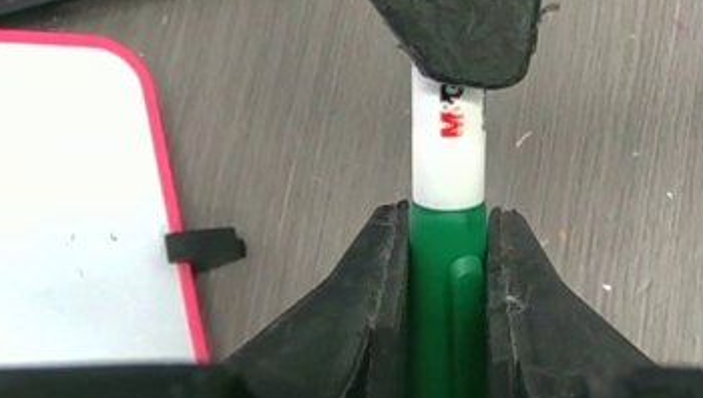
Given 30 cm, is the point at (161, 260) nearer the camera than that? No.
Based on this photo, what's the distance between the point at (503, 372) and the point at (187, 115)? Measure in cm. Around 37.9 cm, point to point.
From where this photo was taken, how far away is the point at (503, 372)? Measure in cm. I'd say 8.3 cm.
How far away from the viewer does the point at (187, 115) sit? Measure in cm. I'd estimate 44.5 cm.
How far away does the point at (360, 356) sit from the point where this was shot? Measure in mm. Its depth is about 88 mm.
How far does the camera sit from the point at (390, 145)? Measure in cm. About 41.3 cm from the camera.
